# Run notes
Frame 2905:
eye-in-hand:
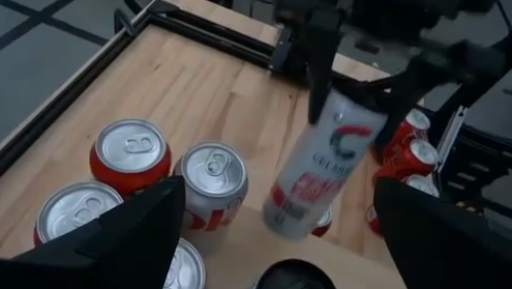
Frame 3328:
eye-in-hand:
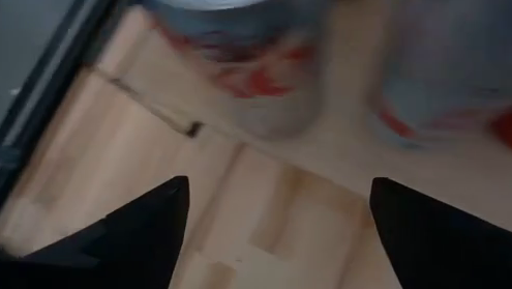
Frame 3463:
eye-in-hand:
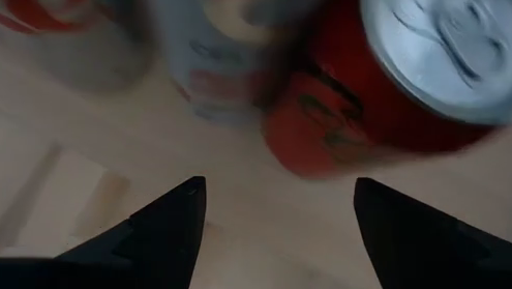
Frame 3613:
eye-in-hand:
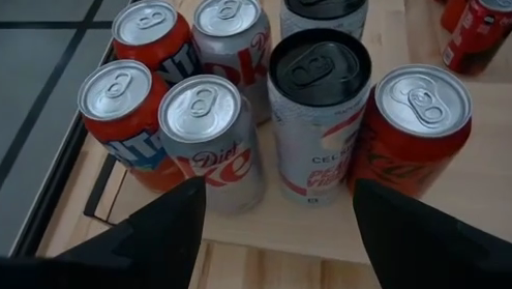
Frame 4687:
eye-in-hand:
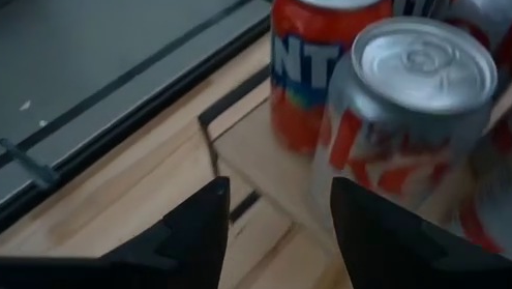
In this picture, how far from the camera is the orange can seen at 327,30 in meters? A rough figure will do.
approximately 0.16 m
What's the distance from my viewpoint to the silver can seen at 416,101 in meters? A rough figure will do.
approximately 0.12 m
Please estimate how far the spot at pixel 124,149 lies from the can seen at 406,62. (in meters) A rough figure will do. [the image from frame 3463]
approximately 0.15 m
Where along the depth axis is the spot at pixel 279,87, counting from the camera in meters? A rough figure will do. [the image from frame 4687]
approximately 0.20 m
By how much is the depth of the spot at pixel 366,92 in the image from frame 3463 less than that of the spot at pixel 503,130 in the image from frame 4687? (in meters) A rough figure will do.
0.09 m
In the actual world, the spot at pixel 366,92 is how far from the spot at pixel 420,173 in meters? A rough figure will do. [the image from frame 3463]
approximately 0.15 m
